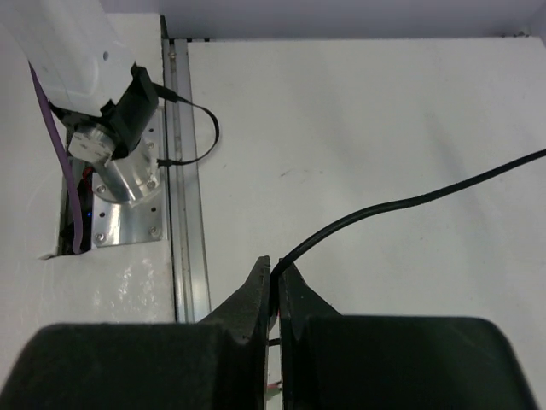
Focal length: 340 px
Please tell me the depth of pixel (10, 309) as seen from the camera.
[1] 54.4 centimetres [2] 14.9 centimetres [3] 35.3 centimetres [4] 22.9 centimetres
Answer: [3]
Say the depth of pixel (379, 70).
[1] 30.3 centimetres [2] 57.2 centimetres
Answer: [2]
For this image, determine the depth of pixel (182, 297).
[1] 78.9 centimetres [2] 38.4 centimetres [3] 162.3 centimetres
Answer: [2]
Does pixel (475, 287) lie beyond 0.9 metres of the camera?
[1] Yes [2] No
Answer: [2]
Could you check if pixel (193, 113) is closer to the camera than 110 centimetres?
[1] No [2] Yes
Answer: [2]
